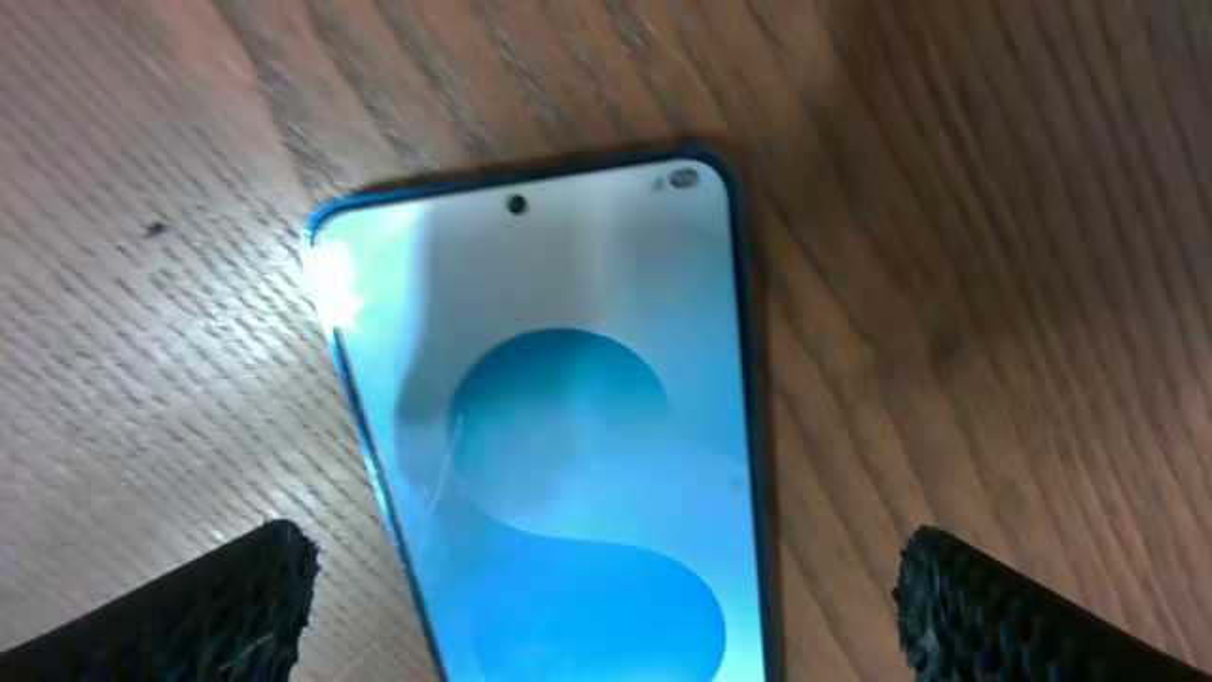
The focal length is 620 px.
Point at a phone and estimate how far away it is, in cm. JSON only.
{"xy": [533, 296], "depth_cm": 11.1}
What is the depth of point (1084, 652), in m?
0.06
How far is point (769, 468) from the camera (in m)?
0.14
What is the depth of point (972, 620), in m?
0.08
